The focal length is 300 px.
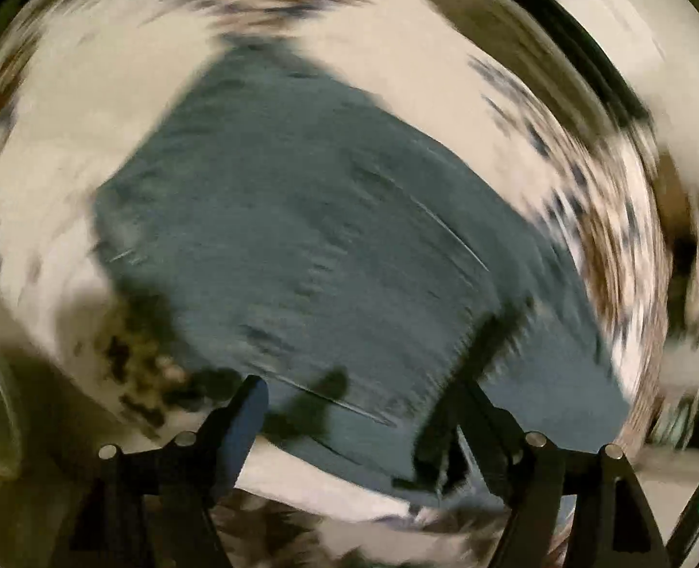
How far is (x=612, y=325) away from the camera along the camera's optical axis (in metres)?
0.250

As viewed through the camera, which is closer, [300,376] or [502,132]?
[300,376]

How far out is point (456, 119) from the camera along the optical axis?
20.7 cm

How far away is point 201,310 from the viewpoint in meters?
0.139

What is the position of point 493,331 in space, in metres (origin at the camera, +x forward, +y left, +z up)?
(0.185, -0.099, -0.032)

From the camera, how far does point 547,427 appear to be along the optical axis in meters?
0.194

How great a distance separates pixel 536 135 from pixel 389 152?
0.196 meters

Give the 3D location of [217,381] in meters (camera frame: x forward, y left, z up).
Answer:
(0.139, 0.070, -0.050)

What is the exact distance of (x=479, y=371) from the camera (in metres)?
0.179

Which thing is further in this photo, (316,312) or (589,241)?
(589,241)

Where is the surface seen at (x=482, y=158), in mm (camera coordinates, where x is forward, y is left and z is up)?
(210, -107, 105)

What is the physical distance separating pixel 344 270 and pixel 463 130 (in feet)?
0.526

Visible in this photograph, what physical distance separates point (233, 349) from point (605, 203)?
44.5 cm

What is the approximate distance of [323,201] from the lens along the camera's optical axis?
0.529 ft

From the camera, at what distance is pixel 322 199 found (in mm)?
161

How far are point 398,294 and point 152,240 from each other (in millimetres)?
142

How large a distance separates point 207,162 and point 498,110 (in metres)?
0.258

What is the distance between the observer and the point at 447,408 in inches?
6.67

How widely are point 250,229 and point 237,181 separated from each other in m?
0.030

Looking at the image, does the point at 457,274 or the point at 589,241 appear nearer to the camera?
the point at 457,274

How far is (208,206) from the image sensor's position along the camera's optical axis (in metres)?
0.144
